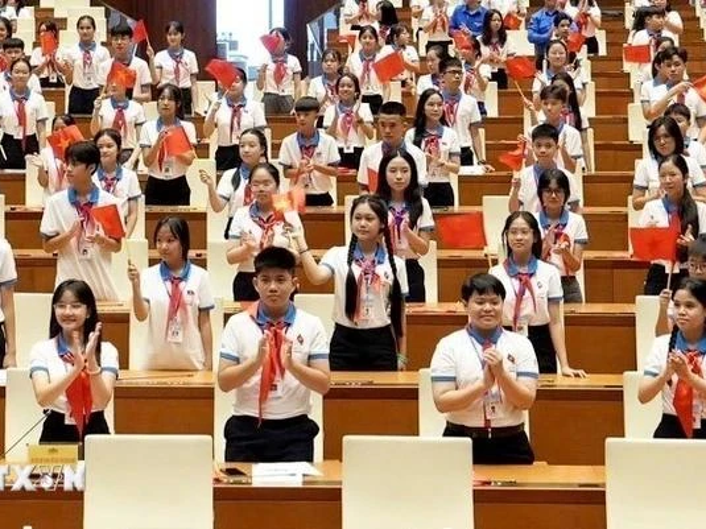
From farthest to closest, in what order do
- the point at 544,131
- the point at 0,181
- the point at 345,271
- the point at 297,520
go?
the point at 0,181
the point at 544,131
the point at 345,271
the point at 297,520

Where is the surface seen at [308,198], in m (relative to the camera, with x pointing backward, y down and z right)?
(-9.85, -0.39, -0.26)

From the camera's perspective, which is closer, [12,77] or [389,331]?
[389,331]

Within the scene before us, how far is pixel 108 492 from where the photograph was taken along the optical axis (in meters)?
5.31

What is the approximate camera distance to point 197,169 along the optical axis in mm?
10134

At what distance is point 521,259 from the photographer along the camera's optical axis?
6.90 m

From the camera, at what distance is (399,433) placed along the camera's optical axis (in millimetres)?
6709

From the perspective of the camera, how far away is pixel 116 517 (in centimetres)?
531

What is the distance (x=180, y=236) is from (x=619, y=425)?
1947 millimetres

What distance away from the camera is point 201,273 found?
6.95 metres

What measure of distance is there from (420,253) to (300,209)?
2.06 ft

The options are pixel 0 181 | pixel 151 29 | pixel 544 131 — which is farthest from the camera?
pixel 151 29

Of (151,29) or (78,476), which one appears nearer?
(78,476)

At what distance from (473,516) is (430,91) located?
4504 mm

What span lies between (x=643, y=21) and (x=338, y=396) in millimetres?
7794

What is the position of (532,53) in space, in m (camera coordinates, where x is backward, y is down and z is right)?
(-14.04, -1.77, 1.50)

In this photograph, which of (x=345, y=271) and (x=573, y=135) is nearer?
(x=345, y=271)

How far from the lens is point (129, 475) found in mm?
5315

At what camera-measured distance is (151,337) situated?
6982 mm

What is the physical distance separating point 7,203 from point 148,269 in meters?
3.35

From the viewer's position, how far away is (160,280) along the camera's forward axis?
6.97 m

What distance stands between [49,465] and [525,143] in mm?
4101

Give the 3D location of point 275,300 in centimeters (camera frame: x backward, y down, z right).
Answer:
(-595, 13, -28)
